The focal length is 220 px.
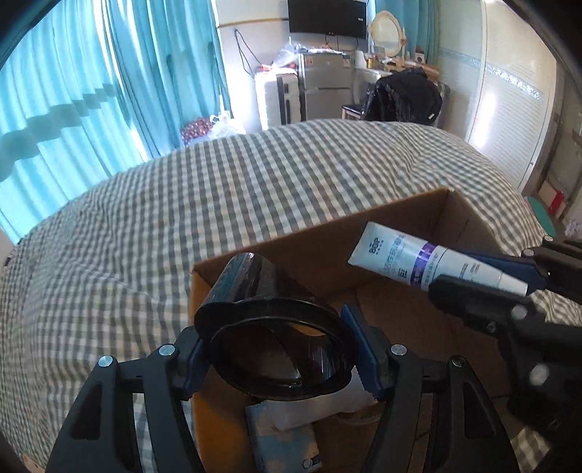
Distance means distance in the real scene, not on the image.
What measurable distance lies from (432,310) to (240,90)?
2.041m

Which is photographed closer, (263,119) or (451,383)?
(451,383)

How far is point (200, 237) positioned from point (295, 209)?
0.428 ft

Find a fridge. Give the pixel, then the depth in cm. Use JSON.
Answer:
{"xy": [323, 87], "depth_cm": 134.6}

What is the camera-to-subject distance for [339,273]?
0.186 meters

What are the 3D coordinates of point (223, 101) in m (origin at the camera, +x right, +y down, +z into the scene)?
(-0.522, -1.323, 1.630)

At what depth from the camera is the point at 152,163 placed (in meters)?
0.381

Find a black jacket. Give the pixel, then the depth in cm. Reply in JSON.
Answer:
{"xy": [404, 96], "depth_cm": 81.1}

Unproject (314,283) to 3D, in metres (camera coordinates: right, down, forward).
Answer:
(0.028, 0.029, 0.190)

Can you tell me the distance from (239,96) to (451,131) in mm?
2234

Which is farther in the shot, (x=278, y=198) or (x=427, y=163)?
(x=427, y=163)

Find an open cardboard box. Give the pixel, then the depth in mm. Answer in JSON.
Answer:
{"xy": [327, 222], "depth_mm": 143}

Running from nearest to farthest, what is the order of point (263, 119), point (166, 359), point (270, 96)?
point (166, 359) < point (270, 96) < point (263, 119)

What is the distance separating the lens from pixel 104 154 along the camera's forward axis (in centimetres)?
100.4

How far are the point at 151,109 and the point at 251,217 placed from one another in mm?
1999

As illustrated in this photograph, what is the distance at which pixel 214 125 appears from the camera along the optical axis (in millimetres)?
1307

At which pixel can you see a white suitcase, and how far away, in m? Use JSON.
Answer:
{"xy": [271, 98], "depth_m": 1.320}

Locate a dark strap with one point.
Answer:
(276,349)

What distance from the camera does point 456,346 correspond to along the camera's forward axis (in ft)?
0.529

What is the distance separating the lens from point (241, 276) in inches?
3.42

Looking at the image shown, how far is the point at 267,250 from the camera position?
5.86 inches

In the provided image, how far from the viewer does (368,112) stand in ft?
3.084
